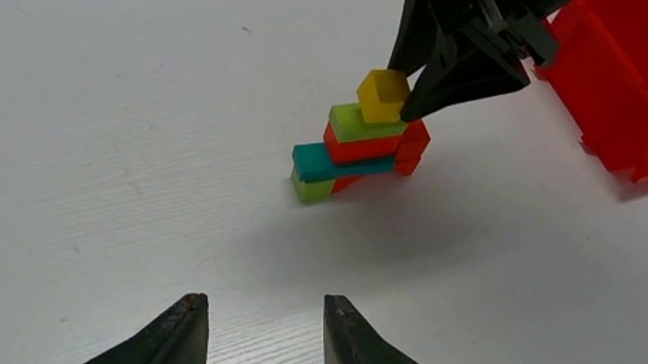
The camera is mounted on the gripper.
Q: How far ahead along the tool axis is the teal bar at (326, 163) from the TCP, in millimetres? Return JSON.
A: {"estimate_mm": 226}
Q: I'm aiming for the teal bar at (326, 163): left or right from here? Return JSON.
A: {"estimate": "right"}
